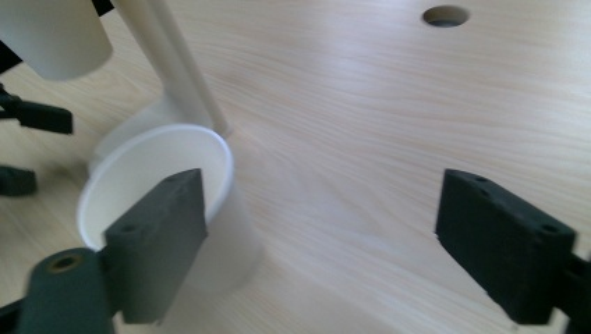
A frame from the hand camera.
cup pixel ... 149,163
